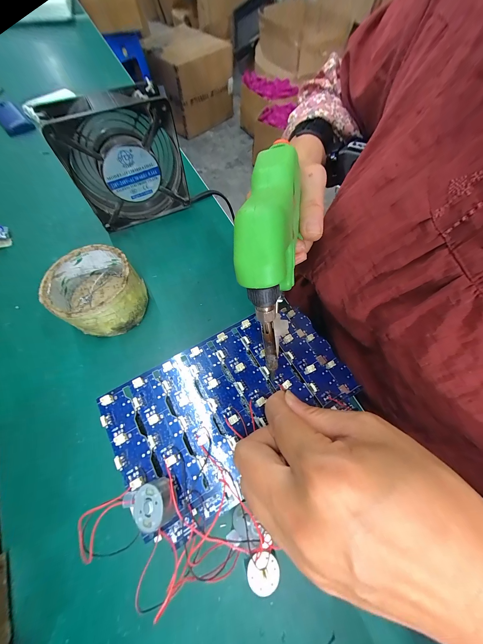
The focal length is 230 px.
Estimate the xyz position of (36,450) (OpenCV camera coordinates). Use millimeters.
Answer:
(-175, 110, 194)

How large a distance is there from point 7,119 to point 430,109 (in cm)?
61.5

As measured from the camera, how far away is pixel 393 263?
17.0 centimetres

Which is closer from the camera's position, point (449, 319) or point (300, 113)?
point (449, 319)

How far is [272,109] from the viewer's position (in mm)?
1364

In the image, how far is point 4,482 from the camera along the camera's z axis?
7.16 inches

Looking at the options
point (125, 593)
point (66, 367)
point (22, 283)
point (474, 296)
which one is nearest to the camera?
point (474, 296)

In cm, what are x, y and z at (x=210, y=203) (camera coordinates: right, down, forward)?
(-4.6, -17.8, 33.9)

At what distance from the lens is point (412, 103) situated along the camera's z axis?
162 millimetres

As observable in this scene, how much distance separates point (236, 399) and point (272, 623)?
0.507 feet

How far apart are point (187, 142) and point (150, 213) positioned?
184.8cm

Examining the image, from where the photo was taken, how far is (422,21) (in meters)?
0.17

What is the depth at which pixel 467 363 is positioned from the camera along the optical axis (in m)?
0.14

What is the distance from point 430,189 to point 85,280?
323 millimetres

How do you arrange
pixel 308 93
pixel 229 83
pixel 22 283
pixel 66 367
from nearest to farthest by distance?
pixel 66 367, pixel 22 283, pixel 308 93, pixel 229 83

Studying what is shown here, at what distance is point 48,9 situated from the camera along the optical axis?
0.66 metres

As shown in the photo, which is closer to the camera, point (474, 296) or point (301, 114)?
point (474, 296)

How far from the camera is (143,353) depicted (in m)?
0.23

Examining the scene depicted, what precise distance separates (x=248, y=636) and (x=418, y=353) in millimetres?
228

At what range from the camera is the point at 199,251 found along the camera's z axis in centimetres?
29.6

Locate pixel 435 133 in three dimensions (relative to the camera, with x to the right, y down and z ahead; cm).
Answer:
(12.4, -12.0, 14.5)

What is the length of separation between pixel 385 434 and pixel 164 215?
34.3 centimetres

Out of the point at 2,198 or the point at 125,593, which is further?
the point at 2,198
